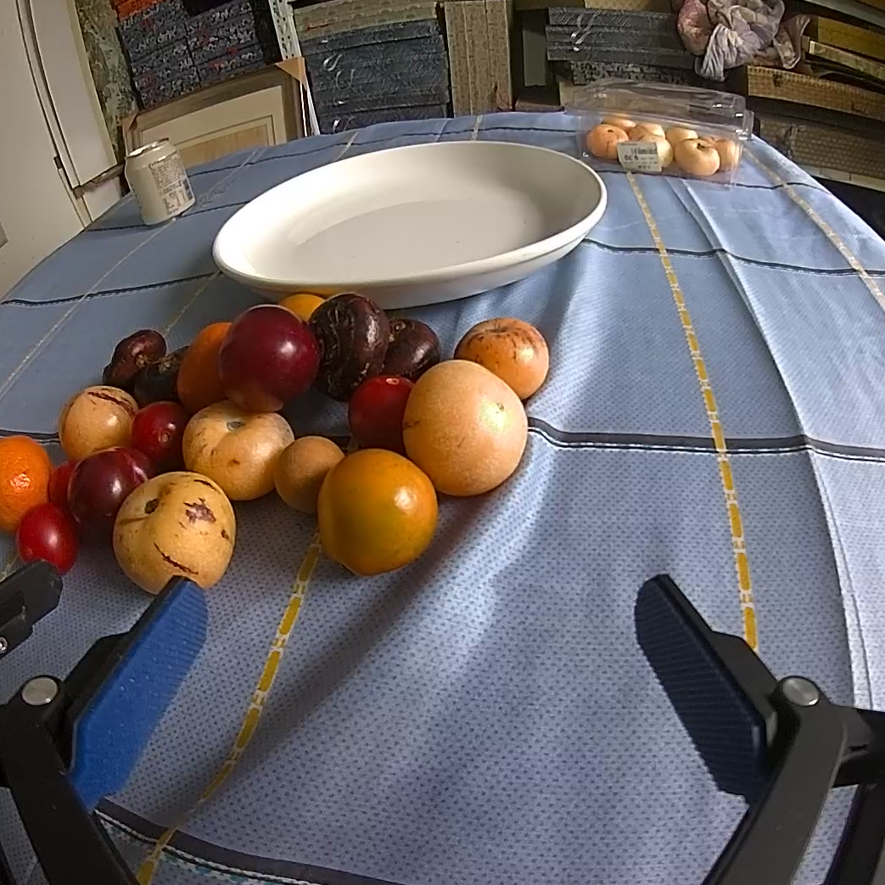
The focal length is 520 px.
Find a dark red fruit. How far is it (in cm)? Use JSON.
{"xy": [268, 353], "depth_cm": 18.2}
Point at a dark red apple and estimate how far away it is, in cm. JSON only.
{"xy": [103, 479], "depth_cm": 17.4}
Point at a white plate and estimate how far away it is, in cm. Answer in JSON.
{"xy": [452, 219], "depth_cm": 34.3}
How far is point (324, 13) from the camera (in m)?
1.061
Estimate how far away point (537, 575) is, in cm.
16.1
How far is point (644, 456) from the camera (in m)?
0.186
